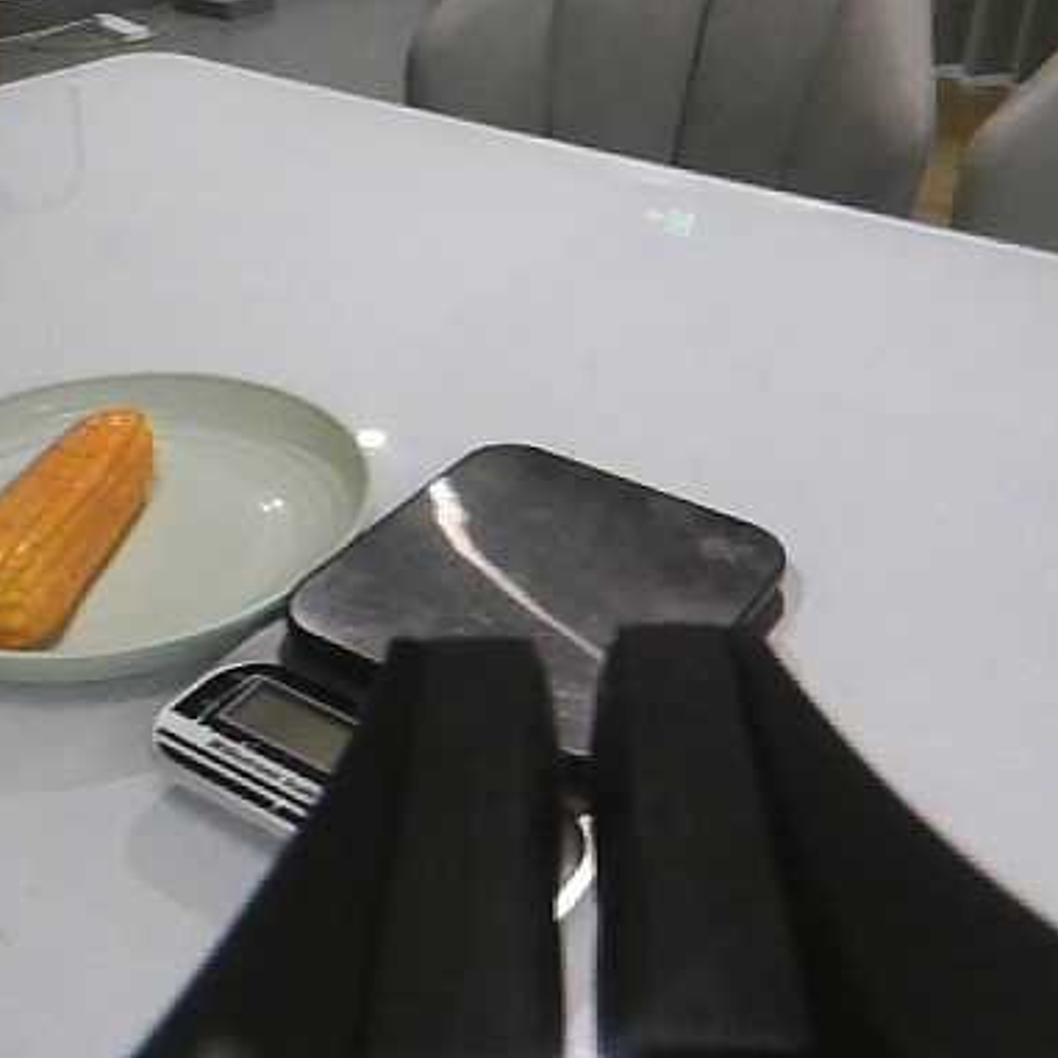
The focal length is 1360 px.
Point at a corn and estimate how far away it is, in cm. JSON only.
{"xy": [31, 551], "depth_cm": 46.6}
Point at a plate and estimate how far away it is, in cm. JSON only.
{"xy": [259, 487], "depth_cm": 57.1}
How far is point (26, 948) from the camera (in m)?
0.38
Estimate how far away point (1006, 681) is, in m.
0.49
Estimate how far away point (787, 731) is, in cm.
9.5
